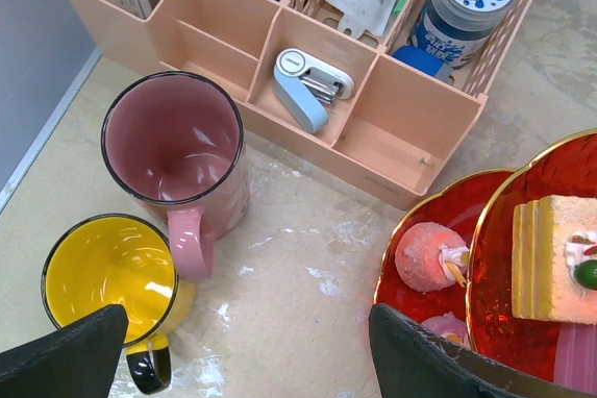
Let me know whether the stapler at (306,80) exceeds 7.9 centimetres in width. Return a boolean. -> false
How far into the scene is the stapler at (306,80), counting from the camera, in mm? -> approx. 330 millimetres
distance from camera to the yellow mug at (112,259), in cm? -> approx. 32.5 centimetres
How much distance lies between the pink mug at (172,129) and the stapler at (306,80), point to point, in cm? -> approx. 11.7 centimetres
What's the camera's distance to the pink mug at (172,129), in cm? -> approx. 30.1 centimetres
